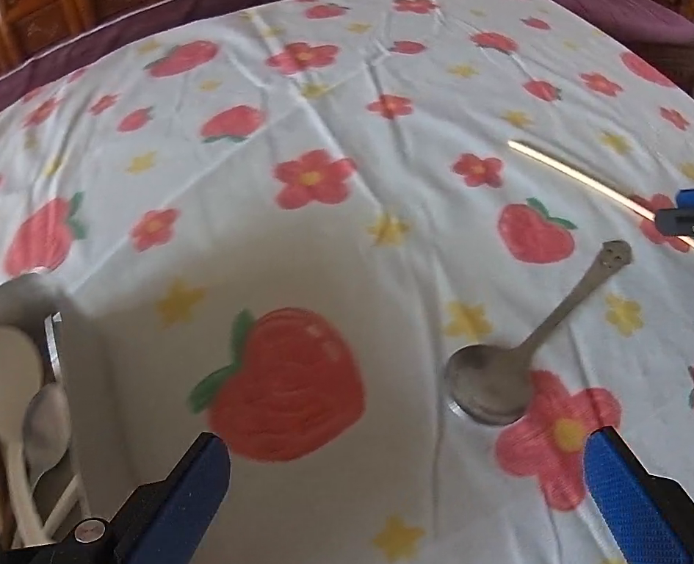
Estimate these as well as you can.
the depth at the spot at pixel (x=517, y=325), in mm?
219 mm
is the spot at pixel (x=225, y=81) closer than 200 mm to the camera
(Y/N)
N
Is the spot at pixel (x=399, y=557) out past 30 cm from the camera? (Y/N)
N
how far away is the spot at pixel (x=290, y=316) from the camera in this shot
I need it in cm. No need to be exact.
23 cm
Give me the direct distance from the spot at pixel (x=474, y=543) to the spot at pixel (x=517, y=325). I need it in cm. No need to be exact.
11 cm
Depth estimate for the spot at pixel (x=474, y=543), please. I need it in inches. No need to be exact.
6 in
